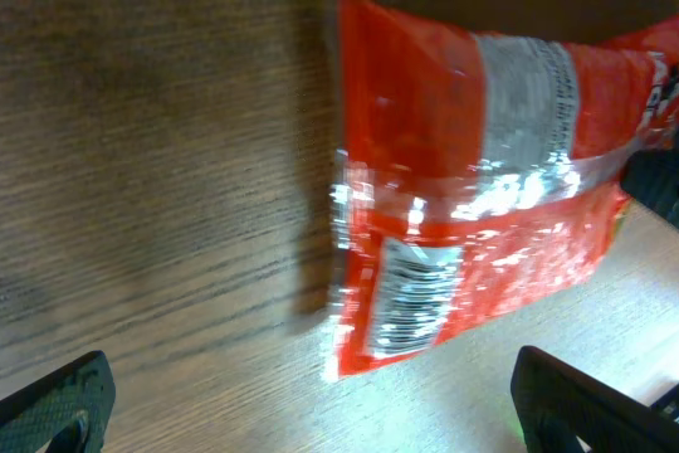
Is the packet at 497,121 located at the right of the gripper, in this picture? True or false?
True

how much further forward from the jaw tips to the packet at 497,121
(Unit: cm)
Roughly 4.1 cm

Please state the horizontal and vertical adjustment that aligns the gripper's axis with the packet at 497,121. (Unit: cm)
5.0 cm right, then 4.9 cm up

